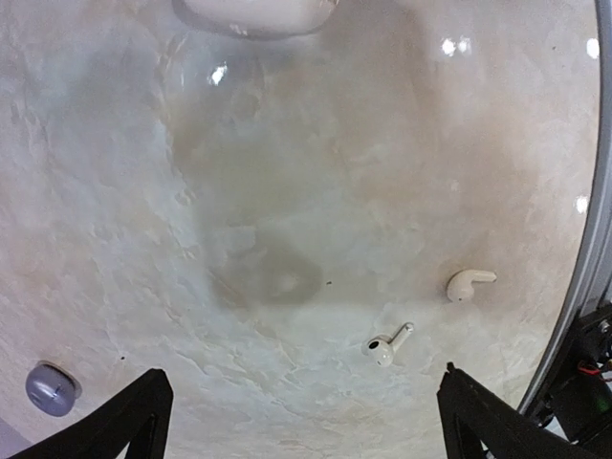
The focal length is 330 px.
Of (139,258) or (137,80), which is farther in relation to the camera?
(139,258)

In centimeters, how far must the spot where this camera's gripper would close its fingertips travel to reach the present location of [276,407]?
15.4

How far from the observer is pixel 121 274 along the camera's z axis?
0.156 meters

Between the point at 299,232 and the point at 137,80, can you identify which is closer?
the point at 137,80

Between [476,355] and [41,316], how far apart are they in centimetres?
31.4

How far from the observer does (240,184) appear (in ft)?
0.442

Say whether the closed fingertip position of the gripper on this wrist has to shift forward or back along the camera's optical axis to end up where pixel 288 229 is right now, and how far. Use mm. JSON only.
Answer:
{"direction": "forward", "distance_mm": 54}

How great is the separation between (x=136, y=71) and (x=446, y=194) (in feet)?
0.474

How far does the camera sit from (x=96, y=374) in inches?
7.99

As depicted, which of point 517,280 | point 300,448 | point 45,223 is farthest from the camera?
point 300,448

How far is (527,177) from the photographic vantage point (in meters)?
0.136

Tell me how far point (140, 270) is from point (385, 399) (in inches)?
7.69

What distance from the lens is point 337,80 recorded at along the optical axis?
116 mm

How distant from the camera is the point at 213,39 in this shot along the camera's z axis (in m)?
0.106

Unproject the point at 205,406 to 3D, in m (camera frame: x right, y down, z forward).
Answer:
(-0.076, 0.141, 0.219)

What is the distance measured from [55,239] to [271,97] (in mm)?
139

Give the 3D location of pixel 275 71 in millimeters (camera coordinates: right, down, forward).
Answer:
(-10, -58, 113)

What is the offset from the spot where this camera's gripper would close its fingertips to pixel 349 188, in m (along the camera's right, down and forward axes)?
(0.019, -0.068, 0.045)

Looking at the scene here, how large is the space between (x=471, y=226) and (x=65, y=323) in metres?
0.258

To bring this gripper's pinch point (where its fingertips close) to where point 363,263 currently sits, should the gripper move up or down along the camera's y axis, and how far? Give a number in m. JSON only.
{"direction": "up", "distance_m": 0.034}

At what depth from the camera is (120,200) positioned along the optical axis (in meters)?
0.136

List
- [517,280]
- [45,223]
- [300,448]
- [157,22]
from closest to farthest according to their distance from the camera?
[157,22]
[45,223]
[517,280]
[300,448]

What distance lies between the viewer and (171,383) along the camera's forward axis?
0.204 meters

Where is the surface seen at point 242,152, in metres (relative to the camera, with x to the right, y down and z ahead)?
(-0.025, -0.029, 0.128)

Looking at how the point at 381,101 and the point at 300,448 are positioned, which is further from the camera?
the point at 300,448

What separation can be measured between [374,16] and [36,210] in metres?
0.187

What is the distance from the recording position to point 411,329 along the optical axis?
0.178m
